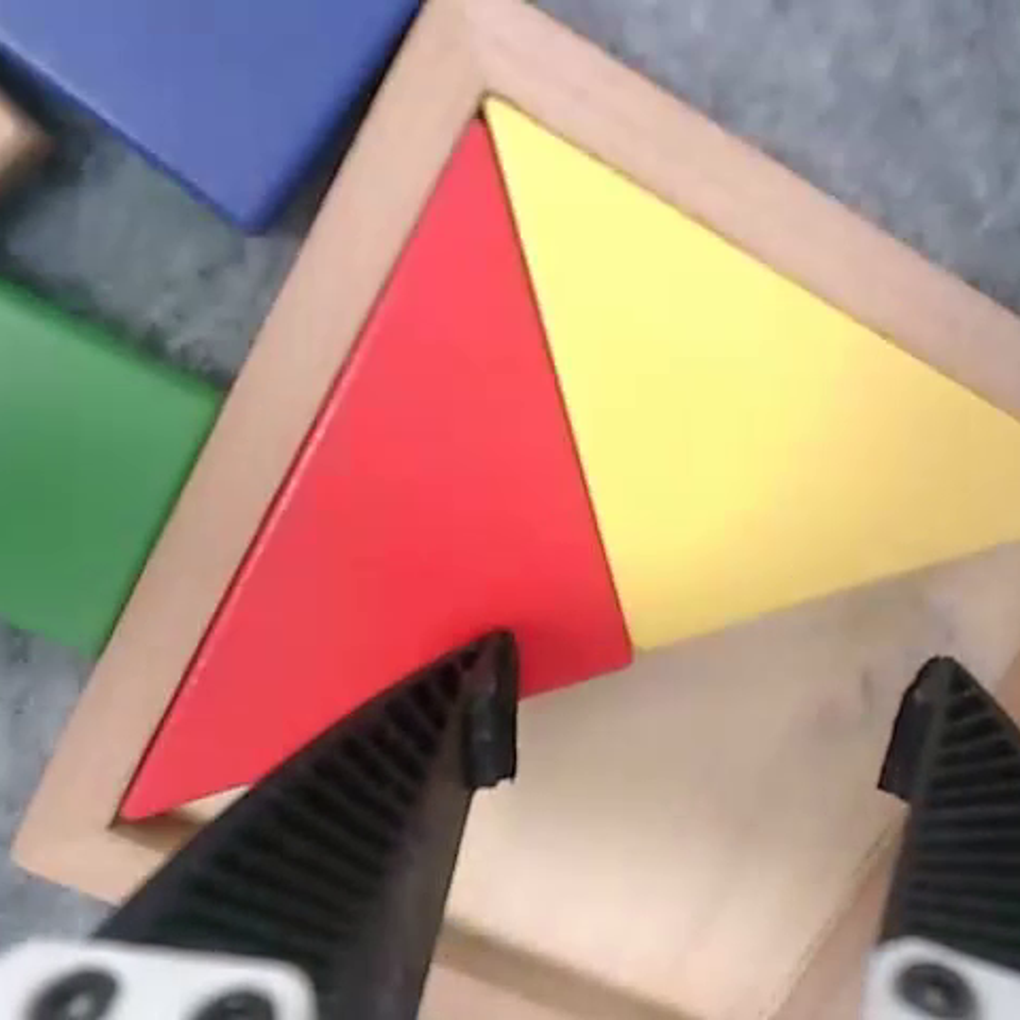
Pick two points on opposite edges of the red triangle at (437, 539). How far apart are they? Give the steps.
Actual size ≈ 5.0 cm
Edge pixels: (297, 467), (626, 636)
Size in the image = sqrt((626 - 297)^2 + (636 - 467)^2) = 370 px
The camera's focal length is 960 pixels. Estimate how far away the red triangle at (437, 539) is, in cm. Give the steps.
Depth = focal length * actual size / size in the image = 960 * 5.0 / 370 = 13.0 cm
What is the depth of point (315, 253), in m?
0.117
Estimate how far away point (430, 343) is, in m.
0.122
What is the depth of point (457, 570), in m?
0.131
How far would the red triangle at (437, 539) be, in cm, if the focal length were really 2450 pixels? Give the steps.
Depth = focal length * actual size / size in the image = 2450 * 5.0 / 370 = 33.1 cm
